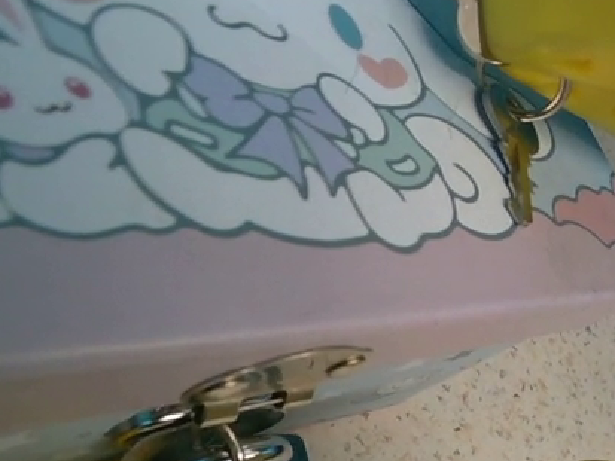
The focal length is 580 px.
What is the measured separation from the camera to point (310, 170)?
0.064 m

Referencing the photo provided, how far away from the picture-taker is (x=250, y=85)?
0.065 metres

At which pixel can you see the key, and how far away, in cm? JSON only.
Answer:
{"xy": [518, 167], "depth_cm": 9.2}

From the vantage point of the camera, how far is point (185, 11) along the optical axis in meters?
0.065

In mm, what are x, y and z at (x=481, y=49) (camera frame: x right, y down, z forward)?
(28, -29, 93)

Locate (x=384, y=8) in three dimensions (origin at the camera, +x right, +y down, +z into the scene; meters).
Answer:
(0.012, -0.034, 0.092)

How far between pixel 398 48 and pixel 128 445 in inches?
2.73

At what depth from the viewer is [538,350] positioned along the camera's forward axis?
199mm

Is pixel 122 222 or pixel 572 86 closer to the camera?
pixel 122 222

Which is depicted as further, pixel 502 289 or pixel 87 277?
pixel 502 289

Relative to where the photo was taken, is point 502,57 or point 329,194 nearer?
point 329,194

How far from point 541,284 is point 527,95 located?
0.038 metres

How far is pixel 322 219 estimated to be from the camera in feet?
0.199

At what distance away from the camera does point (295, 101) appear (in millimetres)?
68

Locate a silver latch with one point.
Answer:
(268, 381)

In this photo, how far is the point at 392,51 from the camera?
0.087 metres

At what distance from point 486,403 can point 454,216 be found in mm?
114

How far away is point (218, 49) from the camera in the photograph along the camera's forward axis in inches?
2.56

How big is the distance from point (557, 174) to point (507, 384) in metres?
0.103
